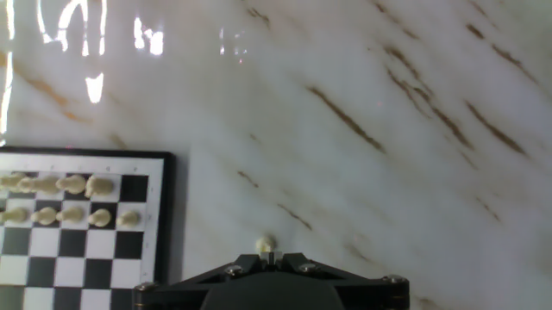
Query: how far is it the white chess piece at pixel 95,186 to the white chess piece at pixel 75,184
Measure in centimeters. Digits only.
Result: 2.5
